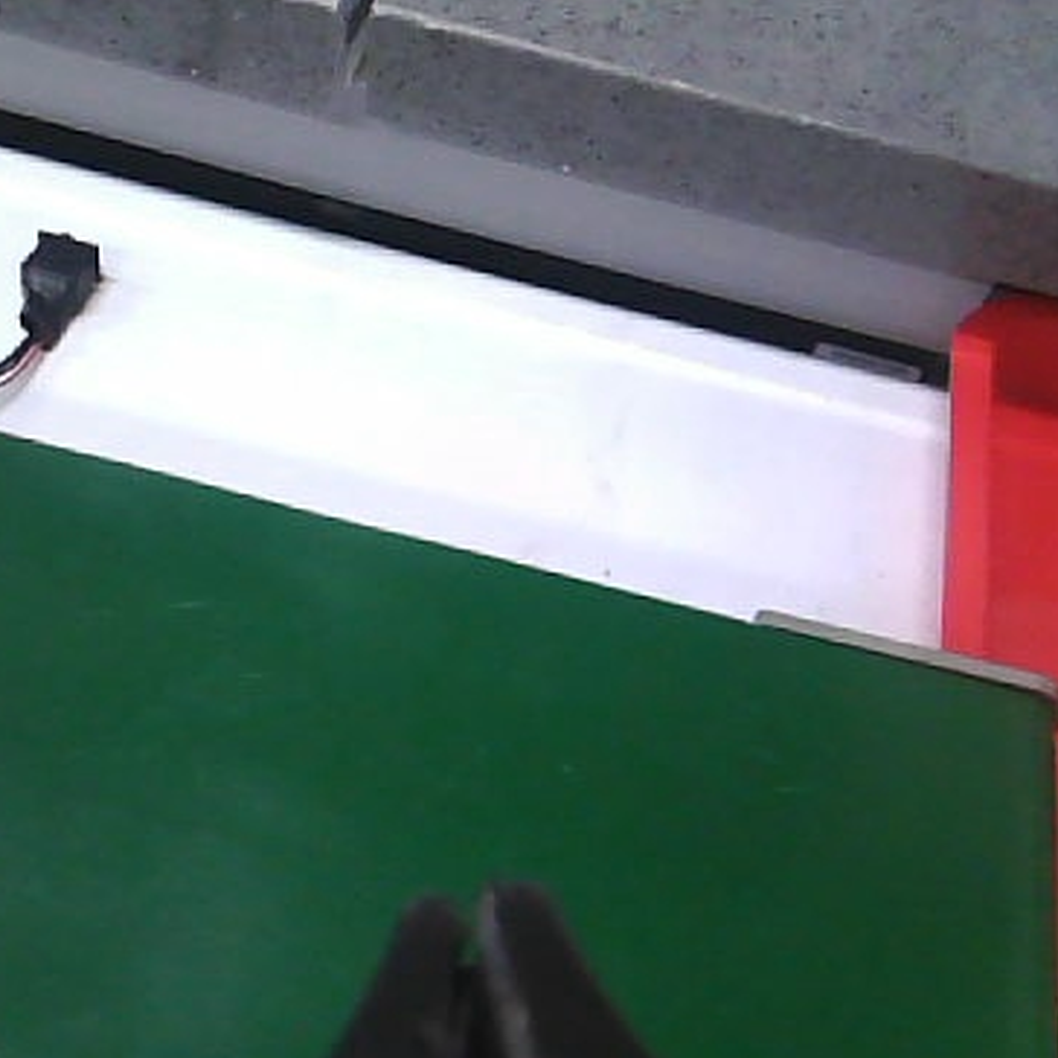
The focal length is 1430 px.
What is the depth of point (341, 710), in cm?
32.3
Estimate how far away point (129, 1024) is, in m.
0.279
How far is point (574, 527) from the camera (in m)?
0.450
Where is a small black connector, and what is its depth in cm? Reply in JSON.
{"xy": [59, 271], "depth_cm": 47.0}
